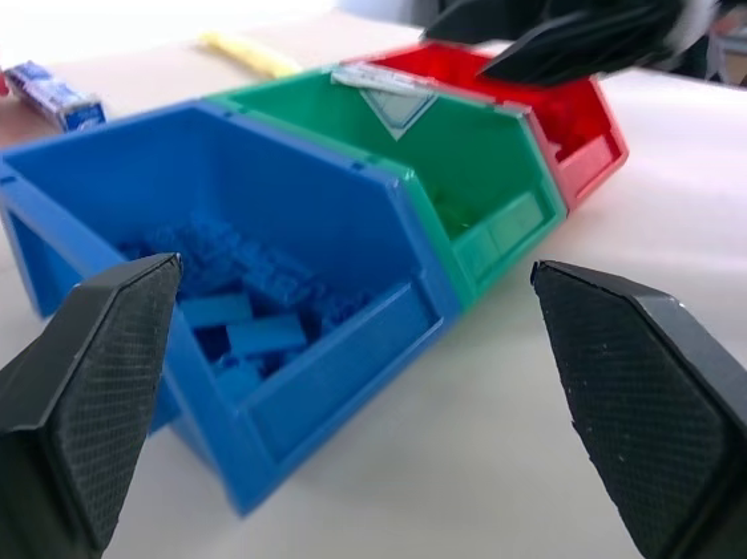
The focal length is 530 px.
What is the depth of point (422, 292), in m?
0.208
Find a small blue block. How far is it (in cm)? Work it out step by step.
Location: (273, 333)
Endpoints: (230, 342), (302, 330)
Span in the image = sqrt((302 - 230)**2 + (342 - 330)**2) = 73 px
Real span ~ 3.1 cm
Distance from the camera = focal length * real span / span in the image = 530 * 3.1 / 73 = 22.5 cm
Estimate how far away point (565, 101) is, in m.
0.381
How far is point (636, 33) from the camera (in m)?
0.227
